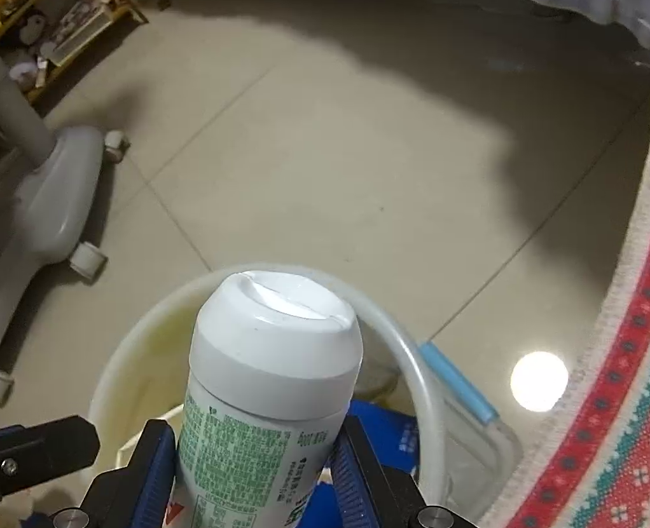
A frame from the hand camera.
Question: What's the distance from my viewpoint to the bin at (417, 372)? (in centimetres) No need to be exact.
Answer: 19 centimetres

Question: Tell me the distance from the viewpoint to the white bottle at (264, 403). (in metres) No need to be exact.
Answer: 0.08 metres

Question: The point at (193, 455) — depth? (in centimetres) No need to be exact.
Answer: 9 centimetres

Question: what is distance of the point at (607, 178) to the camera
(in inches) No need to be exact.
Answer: 21 inches

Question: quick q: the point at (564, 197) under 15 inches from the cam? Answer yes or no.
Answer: no

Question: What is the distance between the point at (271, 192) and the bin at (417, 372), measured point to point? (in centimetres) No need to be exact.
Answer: 56 centimetres

